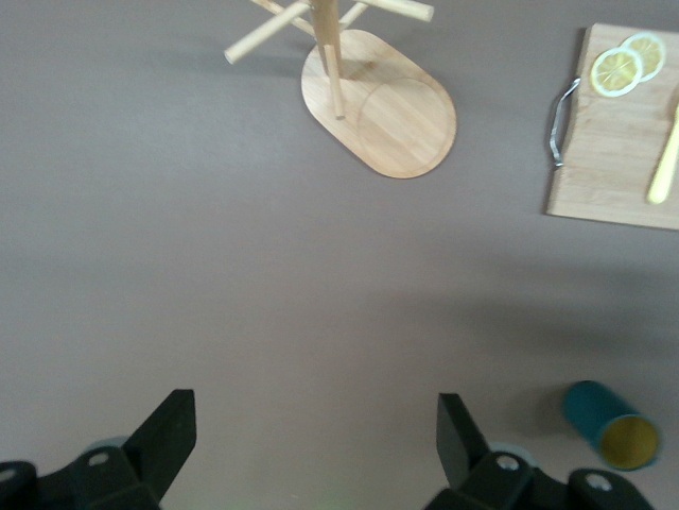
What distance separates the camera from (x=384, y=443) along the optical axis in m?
0.634

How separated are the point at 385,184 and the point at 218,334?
32.5 cm

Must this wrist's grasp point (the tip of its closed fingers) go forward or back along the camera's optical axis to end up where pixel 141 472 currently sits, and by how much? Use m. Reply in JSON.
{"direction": "back", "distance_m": 0.050}

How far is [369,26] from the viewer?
52.7 cm

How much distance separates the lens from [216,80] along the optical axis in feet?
1.777

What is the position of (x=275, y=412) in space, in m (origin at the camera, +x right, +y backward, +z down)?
(-0.103, -0.628, 0.234)

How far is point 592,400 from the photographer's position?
0.569 metres

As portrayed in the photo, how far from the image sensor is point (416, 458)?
2.095 ft

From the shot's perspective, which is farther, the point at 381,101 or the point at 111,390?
the point at 111,390

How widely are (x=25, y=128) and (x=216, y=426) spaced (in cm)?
50.3

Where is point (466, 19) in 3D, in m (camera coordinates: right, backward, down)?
(0.159, -0.524, -0.308)

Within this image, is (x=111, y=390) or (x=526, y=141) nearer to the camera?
(x=526, y=141)

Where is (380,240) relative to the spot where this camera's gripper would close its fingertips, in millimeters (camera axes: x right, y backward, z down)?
(63, -413, -89)

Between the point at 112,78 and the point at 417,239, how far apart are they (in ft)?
1.522

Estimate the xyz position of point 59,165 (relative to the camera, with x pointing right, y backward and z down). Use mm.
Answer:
(-391, -564, -130)

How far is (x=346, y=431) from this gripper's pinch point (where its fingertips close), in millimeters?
510

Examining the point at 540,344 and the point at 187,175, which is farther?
the point at 540,344

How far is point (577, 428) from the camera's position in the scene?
0.577 m

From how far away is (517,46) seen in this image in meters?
0.528

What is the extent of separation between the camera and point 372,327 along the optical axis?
60.1 cm

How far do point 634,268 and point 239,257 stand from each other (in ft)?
1.847

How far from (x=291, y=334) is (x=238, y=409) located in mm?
149

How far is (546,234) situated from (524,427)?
299 millimetres

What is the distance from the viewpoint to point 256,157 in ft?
1.835

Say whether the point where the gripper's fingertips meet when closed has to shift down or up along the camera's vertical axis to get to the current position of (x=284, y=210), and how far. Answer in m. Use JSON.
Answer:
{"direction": "up", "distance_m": 0.130}
